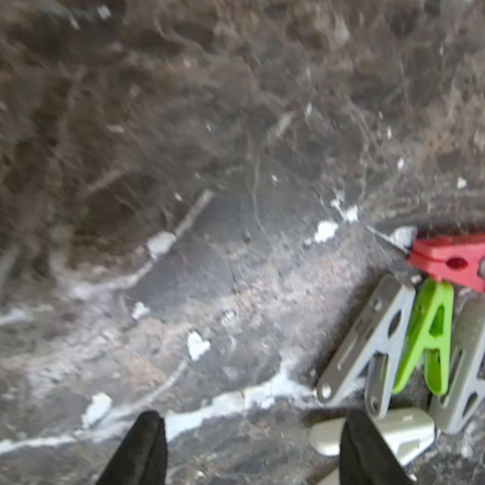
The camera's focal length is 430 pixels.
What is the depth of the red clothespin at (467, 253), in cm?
17.4
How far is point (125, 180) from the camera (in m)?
0.14
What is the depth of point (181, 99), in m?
0.14
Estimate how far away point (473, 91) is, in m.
0.18
